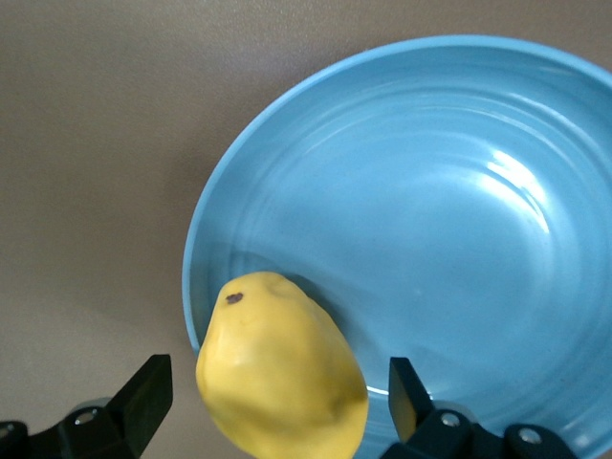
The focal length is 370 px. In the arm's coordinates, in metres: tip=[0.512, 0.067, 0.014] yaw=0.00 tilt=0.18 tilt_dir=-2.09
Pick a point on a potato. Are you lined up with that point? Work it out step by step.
Potato: at (282, 378)
Spot straight below the gripper: (284, 365)
Gap right in the picture ~ 0.006 m
Gap up in the picture ~ 0.022 m, ignoring height (the point only appears below the landing spot because of the viewpoint)
Picture right, in the arm's axes = (cos(yaw), sin(yaw)) = (cos(0.00), sin(0.00)) = (1.000, 0.000)
Picture up, in the arm's axes = (-sin(yaw), cos(yaw)) = (0.000, 1.000)
Move = gap right * picture right + gap up * picture up = 0.006 * (1.000, 0.000) + 0.022 * (0.000, 1.000) = (0.006, 0.022) m
Target = tip + move = (0.512, 0.067) + (0.006, 0.022) = (0.518, 0.089) m
Distance to move = sqrt(0.006**2 + 0.022**2) = 0.023 m
Lined up (within 0.02 m)? 0.023 >= 0.02, so no
